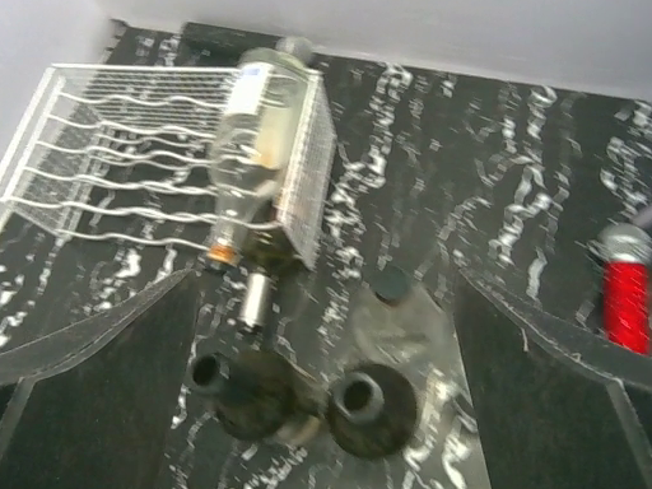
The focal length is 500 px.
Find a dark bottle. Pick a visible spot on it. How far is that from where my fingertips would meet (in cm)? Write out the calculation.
Where the fingertips would meet: pixel (324, 281), depth ≈ 14.9 cm
Dark bottle: pixel (372, 410), depth ≈ 29.0 cm
Forward = object depth − fingertip depth = 29.0 − 14.9 = 14.1 cm
Right of the fingertips ≈ 2.7 cm
Down from the fingertips ≈ 9.4 cm
Straight-line distance = √(forward² + right² + down²) = √(14.1² + 2.7² + 9.4²) = 17.2 cm
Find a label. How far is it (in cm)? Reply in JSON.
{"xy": [245, 96], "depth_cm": 53.4}
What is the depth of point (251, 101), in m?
0.527
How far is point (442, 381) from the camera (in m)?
0.563
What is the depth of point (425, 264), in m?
0.626
